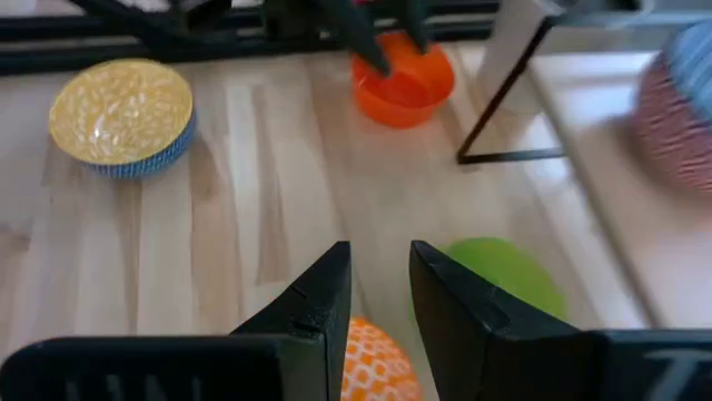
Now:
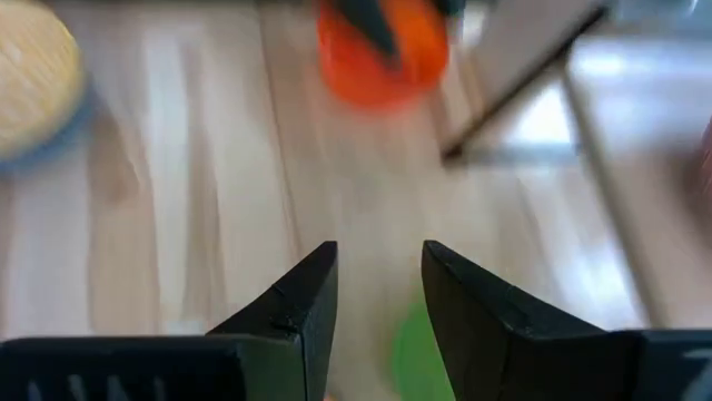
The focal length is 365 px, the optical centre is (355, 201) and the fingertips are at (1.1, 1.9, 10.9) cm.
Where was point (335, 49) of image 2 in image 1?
[365, 85]
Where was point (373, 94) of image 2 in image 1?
[396, 116]
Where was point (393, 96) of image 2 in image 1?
[411, 116]
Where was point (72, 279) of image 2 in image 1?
[180, 255]
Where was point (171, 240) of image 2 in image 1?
[248, 226]
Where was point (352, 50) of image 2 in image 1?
[377, 85]
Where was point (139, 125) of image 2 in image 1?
[223, 145]
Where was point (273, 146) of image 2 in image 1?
[321, 158]
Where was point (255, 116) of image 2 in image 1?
[307, 136]
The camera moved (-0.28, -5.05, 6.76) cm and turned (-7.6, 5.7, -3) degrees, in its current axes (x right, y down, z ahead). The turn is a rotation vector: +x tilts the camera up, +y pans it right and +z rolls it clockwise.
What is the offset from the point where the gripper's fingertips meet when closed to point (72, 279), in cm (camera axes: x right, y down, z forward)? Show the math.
Match in image 1: (180, 255)
Lens distortion: small
Without the rotation = (180, 255) rotated by (7.6, -5.7, 3) degrees = (133, 197)
Shift in y = 197 - 279 = -82 px
Pixels from centre = 197 - 201 = -4 px
Depth = (focal length × move down - pixels from centre × move ahead) / shift = (365 × (-5.05) - (-4) × 6.76) / (-82) = (-1843.25 - (-27.04)) / (-82) = -1816.21 / (-82) = 22.1 cm
Right of the camera ≈ -17.4 cm
Down from the camera ≈ 4.8 cm
From the fingertips = (right, down, depth) - fingertips = (-17.4, 4.8, 22.1) - (1.1, 1.9, 10.9) = (-18.5, 2.9, 11.2) cm
Between the fingers? no
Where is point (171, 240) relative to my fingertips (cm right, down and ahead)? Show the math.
Match in image 1: (248, 226)
Lens distortion: small
Without the rotation = (248, 226) rotated by (7.6, -5.7, 3) degrees = (207, 171)
Shift in y = 171 - 240 = -69 px
Pixels from centre = 171 - 201 = -30 px
Depth = (focal length × move down - pixels from centre × move ahead) / shift = (365 × (-5.05) - (-30) × 6.76) / (-69) = (-1843.25 - (-202.8)) / (-69) = -1640.45 / (-69) = 23.8 cm
Right of the camera = (x - centre x) × depth / focal length = (171 - 355) × 23.8 / 365 = -12.0 cm
Down from the camera = (y - centre y) × depth / focal length = (240 - 201) × 23.8 / 365 = 2.5 cm
From the fingertips = (right, down, depth) - fingertips = (-12.0, 2.5, 23.8) - (1.1, 1.9, 10.9) = (-13.1, 0.6, 12.9) cm
Between the fingers? no
